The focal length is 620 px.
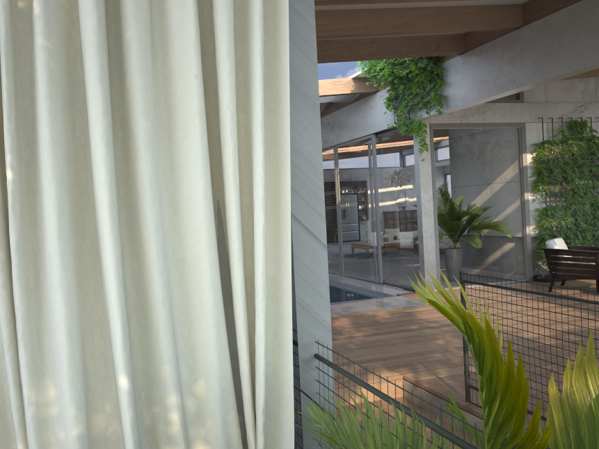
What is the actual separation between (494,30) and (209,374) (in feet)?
22.9

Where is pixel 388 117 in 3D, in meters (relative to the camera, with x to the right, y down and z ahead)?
(1.52, -1.83, 10.57)

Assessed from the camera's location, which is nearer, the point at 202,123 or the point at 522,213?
the point at 202,123

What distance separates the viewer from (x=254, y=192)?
2111 mm

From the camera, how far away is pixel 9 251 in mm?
1886

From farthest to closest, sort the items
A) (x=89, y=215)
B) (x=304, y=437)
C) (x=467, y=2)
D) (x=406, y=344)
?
(x=467, y=2), (x=406, y=344), (x=304, y=437), (x=89, y=215)

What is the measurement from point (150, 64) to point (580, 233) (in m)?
10.0

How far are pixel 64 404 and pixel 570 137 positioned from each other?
34.0ft

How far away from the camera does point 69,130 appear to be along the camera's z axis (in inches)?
75.1

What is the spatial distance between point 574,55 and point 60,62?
6.04m

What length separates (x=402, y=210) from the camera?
10.5 metres

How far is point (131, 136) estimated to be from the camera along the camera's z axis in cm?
196

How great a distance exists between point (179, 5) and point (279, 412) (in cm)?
145

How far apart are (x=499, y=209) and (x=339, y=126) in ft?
12.7

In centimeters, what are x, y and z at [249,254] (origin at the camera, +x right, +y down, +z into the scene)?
(-18, 11, 221)

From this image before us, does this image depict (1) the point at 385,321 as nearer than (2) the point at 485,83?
Yes

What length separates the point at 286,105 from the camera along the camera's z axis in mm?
2144

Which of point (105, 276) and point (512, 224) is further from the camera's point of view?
point (512, 224)

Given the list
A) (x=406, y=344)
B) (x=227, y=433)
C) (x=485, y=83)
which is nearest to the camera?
(x=227, y=433)

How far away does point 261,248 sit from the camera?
82.7 inches

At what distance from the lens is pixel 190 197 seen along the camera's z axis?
2.04 meters

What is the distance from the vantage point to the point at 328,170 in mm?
13404

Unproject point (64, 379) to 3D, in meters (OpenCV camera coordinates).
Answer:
(-0.69, 0.45, 1.80)
